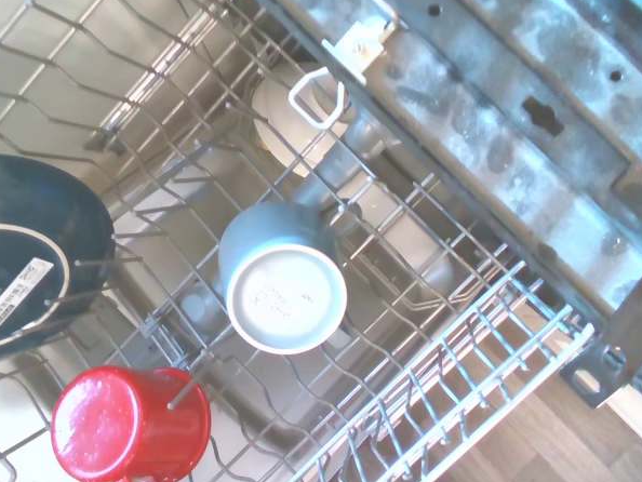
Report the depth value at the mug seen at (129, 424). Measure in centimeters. 43.7 centimeters.
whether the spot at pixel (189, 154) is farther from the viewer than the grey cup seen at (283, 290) Yes.
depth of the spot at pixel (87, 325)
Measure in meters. 0.567 meters.
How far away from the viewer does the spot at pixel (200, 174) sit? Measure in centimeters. 57.1 centimeters.
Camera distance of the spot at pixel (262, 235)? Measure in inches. 16.8 inches.
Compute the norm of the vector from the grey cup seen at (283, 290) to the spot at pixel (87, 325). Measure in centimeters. 23.0 centimeters.
